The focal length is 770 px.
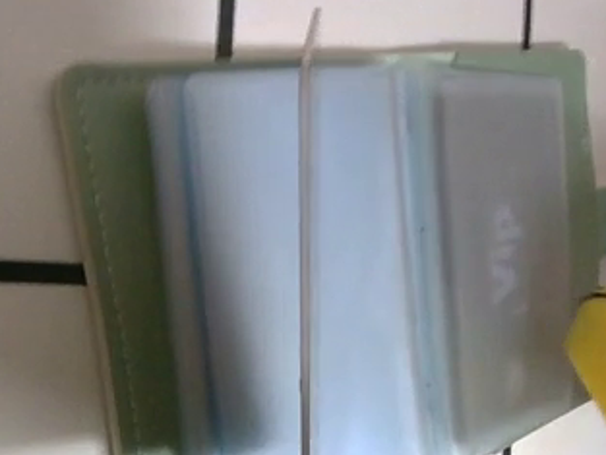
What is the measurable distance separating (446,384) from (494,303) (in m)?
0.03

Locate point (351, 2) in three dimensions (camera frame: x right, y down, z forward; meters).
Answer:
(0.011, -0.050, 0.174)

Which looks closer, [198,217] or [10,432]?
[10,432]

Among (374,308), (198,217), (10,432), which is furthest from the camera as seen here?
(374,308)

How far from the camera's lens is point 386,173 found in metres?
0.17

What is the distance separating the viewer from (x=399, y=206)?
176 mm

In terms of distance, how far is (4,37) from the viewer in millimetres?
125

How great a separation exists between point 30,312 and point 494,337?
0.392 feet

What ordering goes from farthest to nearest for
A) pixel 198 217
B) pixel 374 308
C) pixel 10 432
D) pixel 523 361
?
pixel 523 361 > pixel 374 308 > pixel 198 217 > pixel 10 432

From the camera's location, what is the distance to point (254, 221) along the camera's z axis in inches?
6.02

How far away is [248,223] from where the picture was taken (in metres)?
0.15

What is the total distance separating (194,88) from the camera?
0.476ft

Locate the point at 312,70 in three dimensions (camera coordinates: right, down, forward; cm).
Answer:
(0.2, -3.3, 16.2)

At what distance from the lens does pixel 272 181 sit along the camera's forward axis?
15.6 cm

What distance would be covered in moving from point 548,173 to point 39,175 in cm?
14.1

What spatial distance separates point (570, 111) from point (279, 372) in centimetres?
12.6

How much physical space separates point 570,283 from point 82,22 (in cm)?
15.3

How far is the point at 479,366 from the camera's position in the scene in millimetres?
194

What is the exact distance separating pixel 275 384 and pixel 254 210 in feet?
0.12

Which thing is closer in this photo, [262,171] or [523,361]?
[262,171]

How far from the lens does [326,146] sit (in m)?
0.16

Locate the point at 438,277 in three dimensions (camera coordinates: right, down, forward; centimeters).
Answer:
(3.2, 1.2, 18.4)
